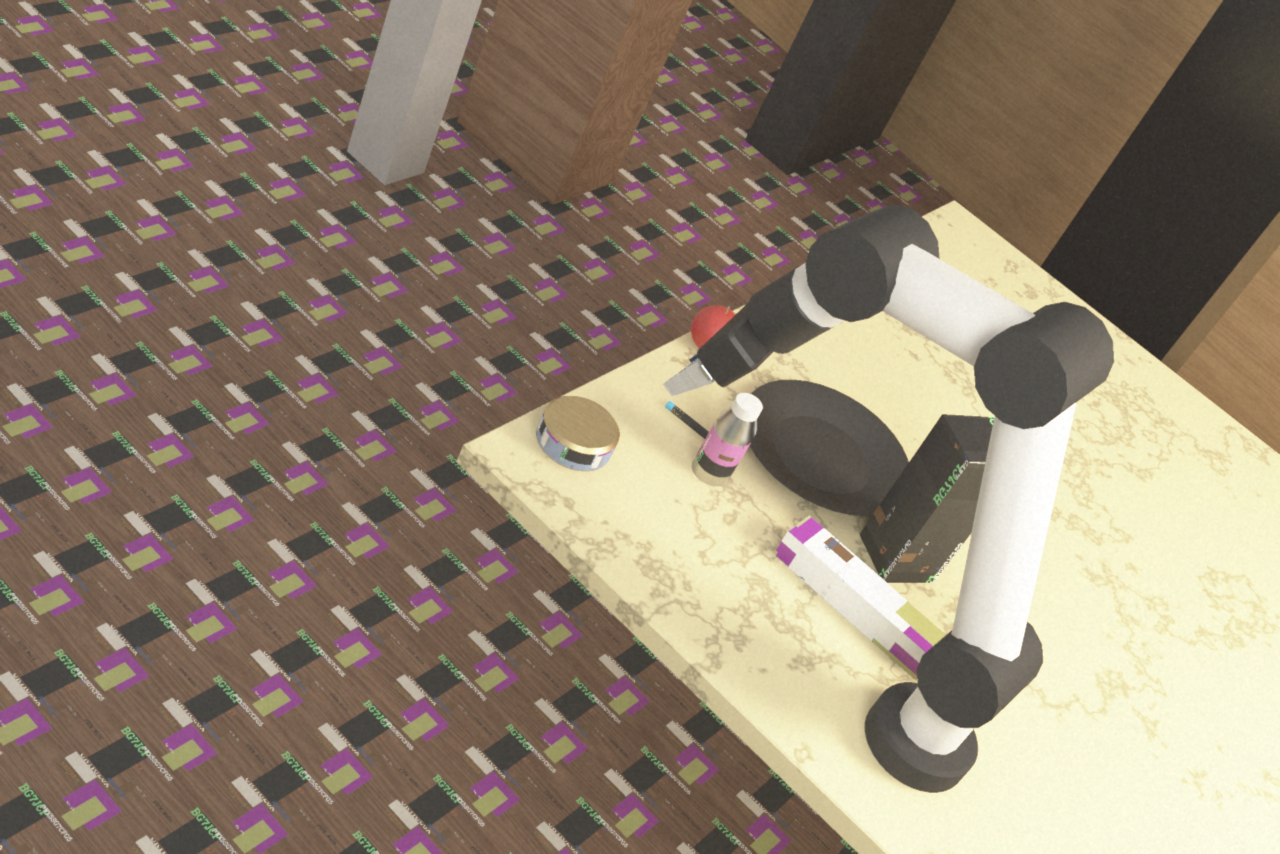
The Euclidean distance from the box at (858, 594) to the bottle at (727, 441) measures 0.2 metres.
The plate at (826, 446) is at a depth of 1.8 metres.
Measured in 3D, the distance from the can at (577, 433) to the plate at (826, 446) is 0.3 metres.
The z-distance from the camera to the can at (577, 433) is 1.6 metres.
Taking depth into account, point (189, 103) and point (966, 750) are 2.3 metres apart.
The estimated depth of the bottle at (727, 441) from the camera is 1.7 metres.
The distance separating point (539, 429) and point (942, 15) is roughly 2.7 metres.
